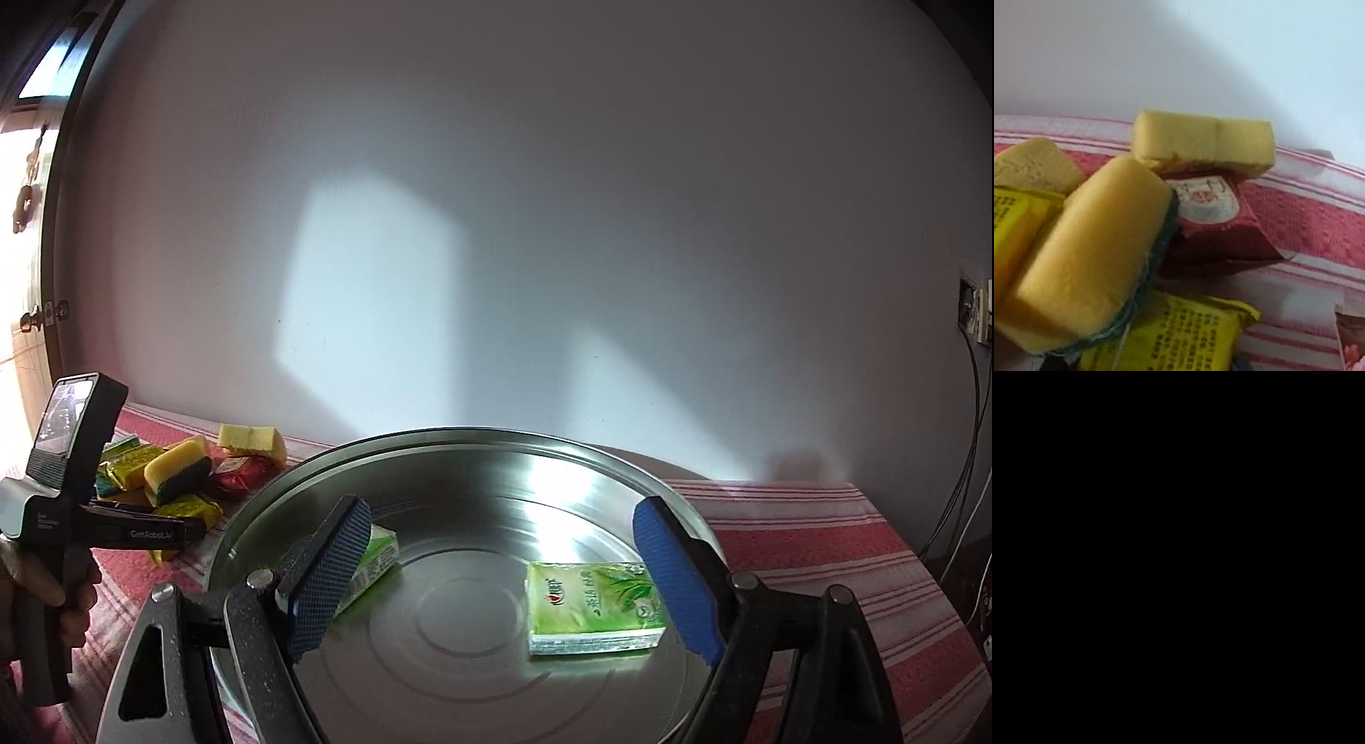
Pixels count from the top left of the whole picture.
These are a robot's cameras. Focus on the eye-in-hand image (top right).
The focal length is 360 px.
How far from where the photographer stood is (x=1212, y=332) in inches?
4.20

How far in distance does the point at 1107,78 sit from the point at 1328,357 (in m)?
0.234

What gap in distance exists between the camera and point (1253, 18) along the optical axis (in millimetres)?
219

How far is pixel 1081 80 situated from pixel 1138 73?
0.045 metres

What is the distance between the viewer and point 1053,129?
0.262 meters

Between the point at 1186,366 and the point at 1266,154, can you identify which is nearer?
the point at 1186,366

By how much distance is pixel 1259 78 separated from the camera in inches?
9.61

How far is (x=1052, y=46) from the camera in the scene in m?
0.247

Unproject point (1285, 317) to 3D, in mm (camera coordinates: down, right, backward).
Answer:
(58, 50, -150)

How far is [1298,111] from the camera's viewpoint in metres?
0.253

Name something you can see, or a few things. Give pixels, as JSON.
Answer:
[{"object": "red packet", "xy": [1213, 216]}]

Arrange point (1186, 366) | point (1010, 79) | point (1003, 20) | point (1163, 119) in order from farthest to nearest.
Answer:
point (1010, 79) > point (1003, 20) > point (1163, 119) > point (1186, 366)

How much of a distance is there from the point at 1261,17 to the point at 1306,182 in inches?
4.68

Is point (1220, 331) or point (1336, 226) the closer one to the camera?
point (1220, 331)

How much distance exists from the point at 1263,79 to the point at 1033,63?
0.569 ft

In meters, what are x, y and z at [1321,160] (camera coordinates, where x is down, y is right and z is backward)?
(-0.025, 0.115, -0.273)

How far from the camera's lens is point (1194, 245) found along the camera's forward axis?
0.461 ft

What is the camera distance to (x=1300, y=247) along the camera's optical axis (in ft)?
0.617
